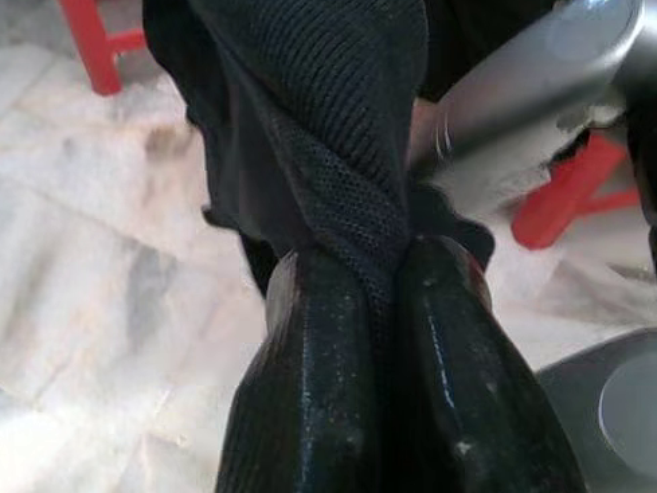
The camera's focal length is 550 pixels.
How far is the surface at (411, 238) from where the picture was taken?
Its depth is about 8.1 cm.
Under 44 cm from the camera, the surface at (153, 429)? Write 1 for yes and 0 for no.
0
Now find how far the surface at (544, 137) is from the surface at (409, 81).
Around 30.1 cm.
